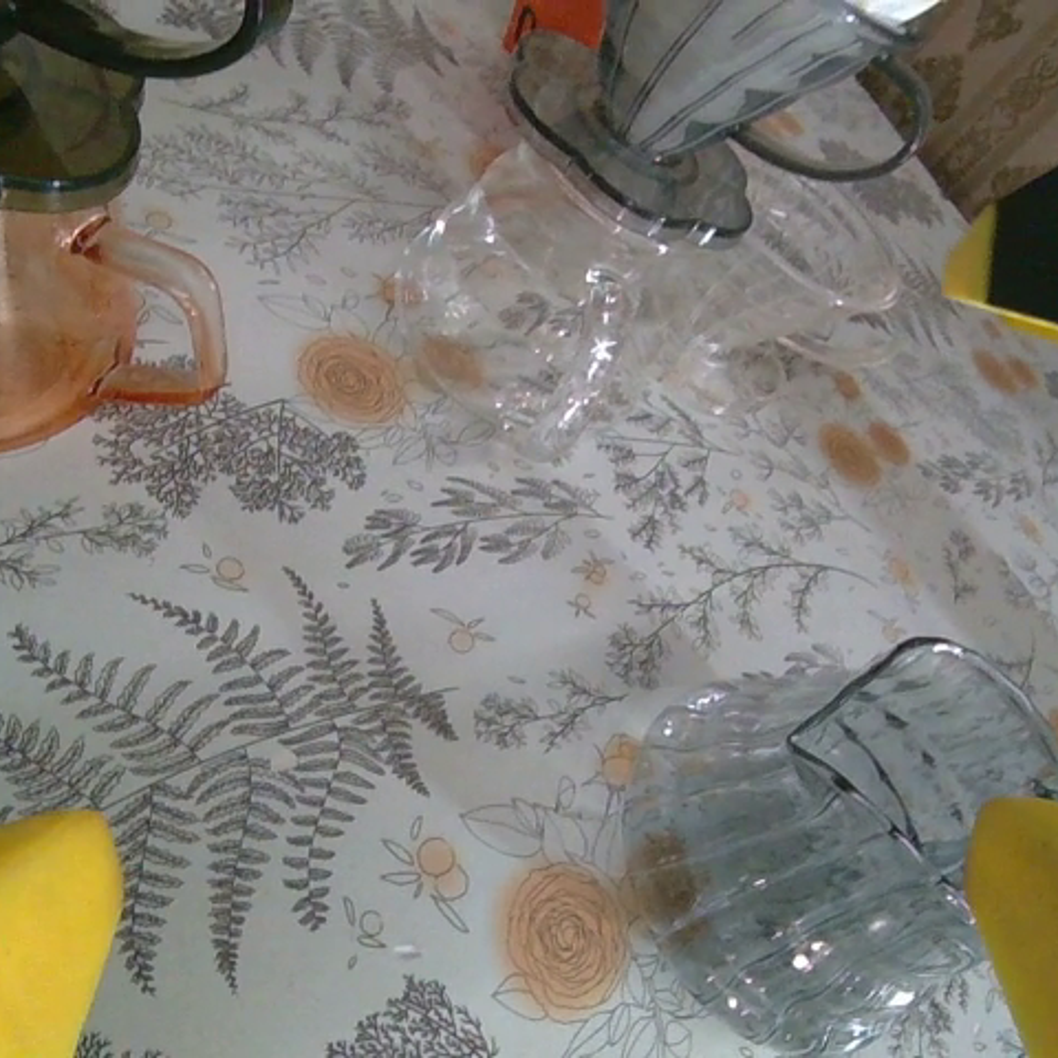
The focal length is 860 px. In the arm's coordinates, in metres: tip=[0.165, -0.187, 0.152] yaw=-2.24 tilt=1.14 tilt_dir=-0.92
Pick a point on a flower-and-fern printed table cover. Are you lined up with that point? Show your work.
Flower-and-fern printed table cover: at (349, 655)
Spot straight below the gripper: (248, 1004)
Error right in the picture ≈ 0.013 m
Error up in the picture ≈ 0.092 m
Picture right, in the arm's axes = (cos(yaw), sin(yaw)) = (cos(-2.24), sin(-2.24)) = (-0.620, -0.784)
Picture up, in the arm's axes = (-sin(yaw), cos(yaw)) = (0.784, -0.620)
Move = error right × picture right + error up × picture up = 0.013 × (-0.620, -0.784) + 0.092 × (0.784, -0.620) = (0.064, -0.067) m
Target = tip + move = (0.165, -0.187) + (0.064, -0.067) = (0.229, -0.254) m
Distance to move = √(0.064² + (-0.067)²) = 0.093 m
Lined up (within 0.02 m)? 0.093 ≥ 0.02, so no
